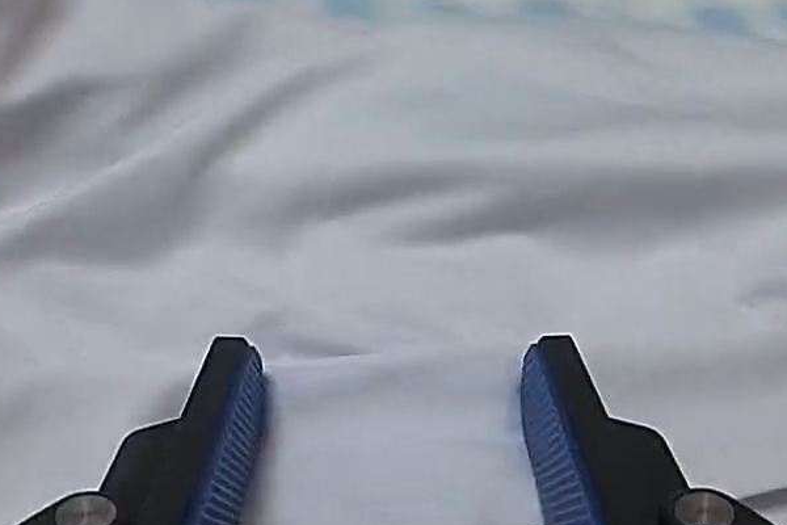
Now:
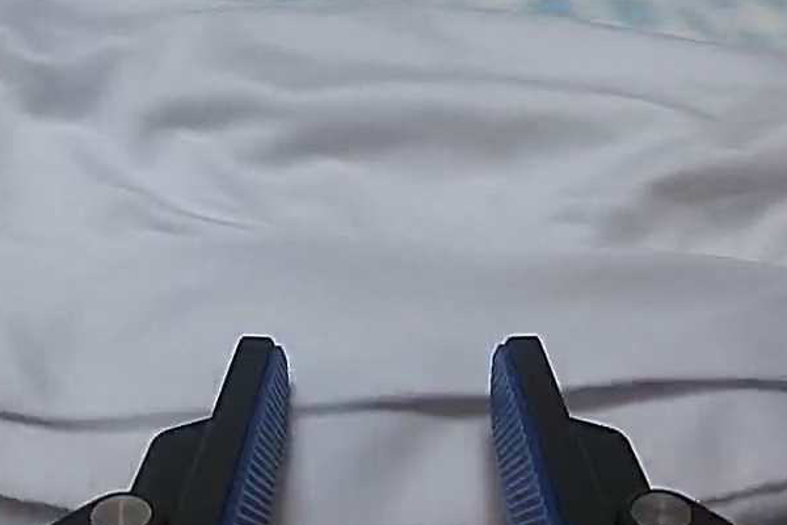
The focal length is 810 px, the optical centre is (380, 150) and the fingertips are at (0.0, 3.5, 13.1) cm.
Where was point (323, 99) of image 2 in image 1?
[497, 133]
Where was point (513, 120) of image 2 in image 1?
[702, 159]
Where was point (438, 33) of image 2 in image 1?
[611, 56]
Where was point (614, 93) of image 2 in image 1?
out of view
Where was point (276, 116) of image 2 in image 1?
[446, 152]
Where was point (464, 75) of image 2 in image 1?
[645, 104]
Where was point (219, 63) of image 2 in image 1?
[374, 91]
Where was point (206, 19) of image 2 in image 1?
[351, 38]
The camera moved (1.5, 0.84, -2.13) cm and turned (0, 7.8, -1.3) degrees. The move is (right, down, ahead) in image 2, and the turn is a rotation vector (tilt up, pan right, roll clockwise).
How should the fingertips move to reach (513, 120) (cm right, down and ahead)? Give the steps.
Same point in image 1: (702, 159)
Lens distortion: too large to triangulate
Depth by eye ≈ 17.4 cm
Right of the camera = (x - centre x) × depth / focal length = (513 - 380) × 17.4 / 810 = 2.9 cm
Down from the camera = (y - centre y) × depth / focal length = (120 - 150) × 17.4 / 810 = -0.6 cm
Offset = (right, down, depth) - fingertips = (2.9, -0.6, 17.4) - (0.0, 3.5, 13.1) = (2.9, -4.1, 4.3) cm
Between the fingers? no
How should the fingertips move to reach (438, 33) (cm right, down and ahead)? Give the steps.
Same point in image 1: (611, 56)
Lens distortion: too large to triangulate
Depth by eye ≈ 19.5 cm
Right of the camera = (x - centre x) × depth / focal length = (438 - 380) × 19.5 / 810 = 1.4 cm
Down from the camera = (y - centre y) × depth / focal length = (33 - 150) × 19.5 / 810 = -2.8 cm
Offset = (right, down, depth) - fingertips = (1.4, -2.8, 19.5) - (0.0, 3.5, 13.1) = (1.4, -6.3, 6.4) cm
Between the fingers? no
